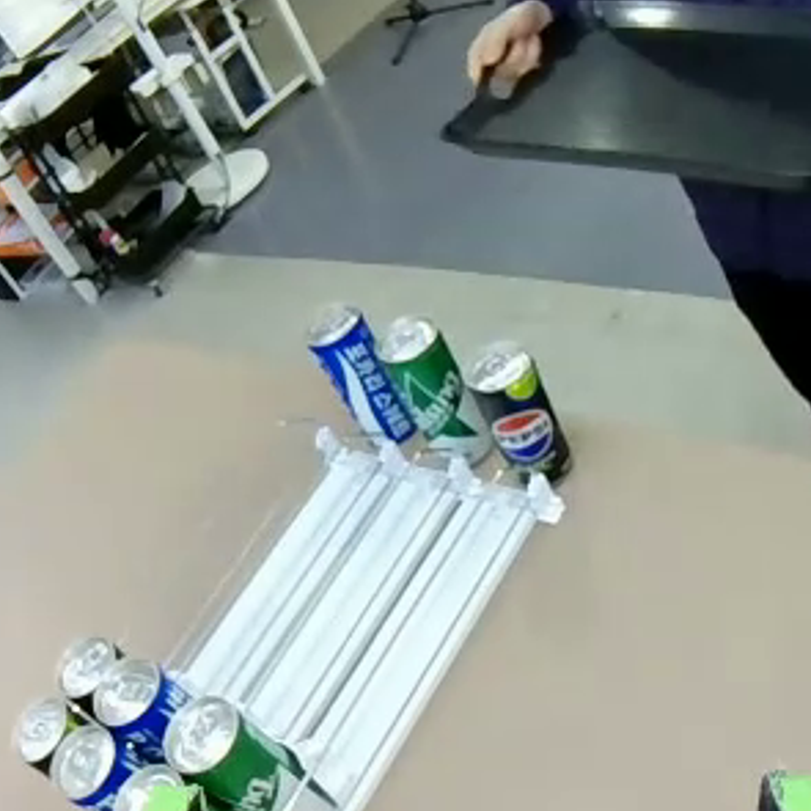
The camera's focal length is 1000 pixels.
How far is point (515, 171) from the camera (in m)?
2.801
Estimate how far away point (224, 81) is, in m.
3.321
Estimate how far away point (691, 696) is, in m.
0.629
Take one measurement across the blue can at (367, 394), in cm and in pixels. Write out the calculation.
True span ≈ 13.1 cm
Edge pixels: (325, 309), (392, 442)
Apparent span = sqrt((392 - 325)^2 + (442 - 309)^2) = 149 px
